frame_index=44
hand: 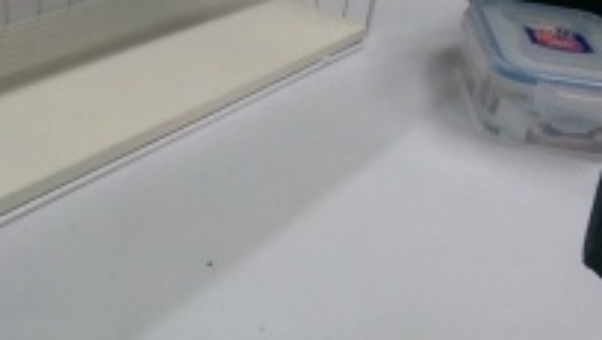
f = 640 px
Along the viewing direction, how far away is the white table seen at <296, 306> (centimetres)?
approximately 26.3 cm
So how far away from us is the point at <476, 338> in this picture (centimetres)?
approximately 26.7 cm
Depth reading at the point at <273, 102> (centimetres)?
approximately 39.7 cm
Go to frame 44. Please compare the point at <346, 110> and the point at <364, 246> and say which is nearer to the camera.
the point at <364, 246>
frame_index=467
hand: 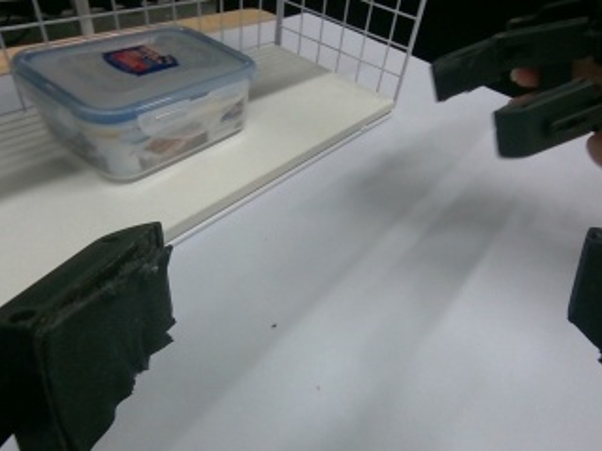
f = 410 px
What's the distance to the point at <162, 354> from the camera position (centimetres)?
approximately 19.2 cm
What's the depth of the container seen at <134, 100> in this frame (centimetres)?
approximately 22.5 cm
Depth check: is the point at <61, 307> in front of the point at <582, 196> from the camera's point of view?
yes
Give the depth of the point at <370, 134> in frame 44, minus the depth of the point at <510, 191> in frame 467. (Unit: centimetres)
5.5 cm
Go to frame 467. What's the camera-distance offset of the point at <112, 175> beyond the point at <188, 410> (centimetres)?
approximately 7.3 cm
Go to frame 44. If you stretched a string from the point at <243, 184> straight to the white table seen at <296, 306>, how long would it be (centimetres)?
approximately 8.0 cm
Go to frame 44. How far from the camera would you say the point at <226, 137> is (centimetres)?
approximately 35.5 cm
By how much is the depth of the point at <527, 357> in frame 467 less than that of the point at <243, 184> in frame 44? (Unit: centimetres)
11.1 cm
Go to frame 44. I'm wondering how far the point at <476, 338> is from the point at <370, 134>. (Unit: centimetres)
approximately 14.6 cm
